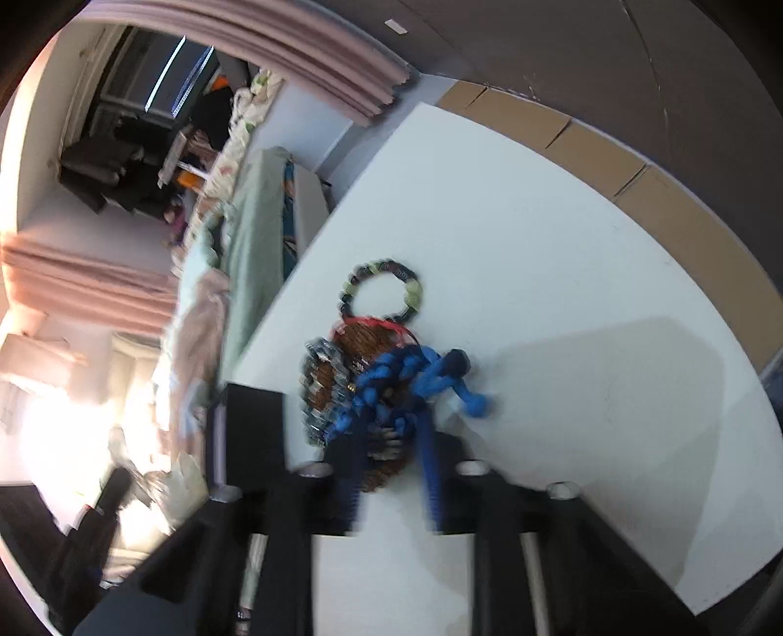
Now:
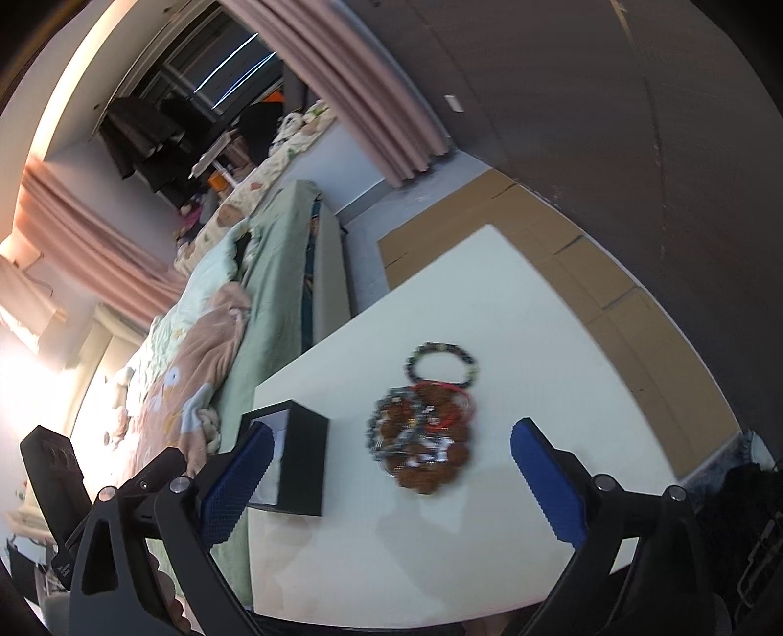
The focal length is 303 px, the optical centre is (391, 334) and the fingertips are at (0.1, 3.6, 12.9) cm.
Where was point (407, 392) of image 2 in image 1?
[324, 345]
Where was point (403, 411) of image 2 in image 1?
[331, 370]
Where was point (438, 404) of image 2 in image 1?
[365, 352]
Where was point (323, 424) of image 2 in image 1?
[277, 401]
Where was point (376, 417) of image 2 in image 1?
[304, 383]
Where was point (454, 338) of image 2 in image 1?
[390, 249]
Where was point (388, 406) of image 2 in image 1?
[313, 366]
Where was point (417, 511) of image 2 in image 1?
[367, 513]
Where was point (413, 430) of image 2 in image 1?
[335, 399]
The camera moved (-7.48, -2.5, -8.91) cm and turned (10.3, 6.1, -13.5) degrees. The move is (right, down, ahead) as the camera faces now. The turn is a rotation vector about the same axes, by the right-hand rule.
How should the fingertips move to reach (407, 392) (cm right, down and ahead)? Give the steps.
In image 1: (324, 345)
Lens distortion: small
Corrected for the turn = (324, 345) rotated by (-10.3, -6.1, 13.5) degrees = (280, 380)
Parallax in x = 280 - 407 = -127 px
Pixels from centre = 280 - 391 = -111 px
Depth = (focal length * move right - pixels from centre * move ahead) / parallax = (303 * (-7.48) - (-111) * (-8.91)) / (-127) = (-2266.44 - 989.01) / (-127) = -3255.45 / (-127) = 25.6 cm
Right of the camera = (x - centre x) * depth / focal length = (407 - 391) * 25.6 / 303 = 1.4 cm
Down from the camera = (y - centre y) * depth / focal length = (392 - 334) * 25.6 / 303 = 4.9 cm
From the fingertips = (right, down, depth) - fingertips = (1.4, 4.9, 25.6) - (0.1, 3.6, 12.9) = (1.3, 1.3, 12.7) cm
Between the fingers? no
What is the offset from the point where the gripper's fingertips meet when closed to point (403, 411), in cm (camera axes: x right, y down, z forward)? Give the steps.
In image 1: (331, 370)
Lens distortion: small
Corrected for the turn = (331, 370) rotated by (-10.3, -6.1, 13.5) degrees = (280, 408)
Parallax in x = 280 - 403 = -123 px
Pixels from centre = 280 - 391 = -111 px
Depth = (focal length * move right - pixels from centre * move ahead) / parallax = (303 * (-7.48) - (-111) * (-8.91)) / (-123) = (-2266.44 - 989.01) / (-123) = -3255.45 / (-123) = 26.5 cm
Right of the camera = (x - centre x) * depth / focal length = (403 - 391) * 26.5 / 303 = 1.0 cm
Down from the camera = (y - centre y) * depth / focal length = (411 - 334) * 26.5 / 303 = 6.7 cm
From the fingertips = (right, down, depth) - fingertips = (1.0, 6.7, 26.5) - (0.1, 3.6, 12.9) = (0.9, 3.1, 13.6) cm
Between the fingers? no
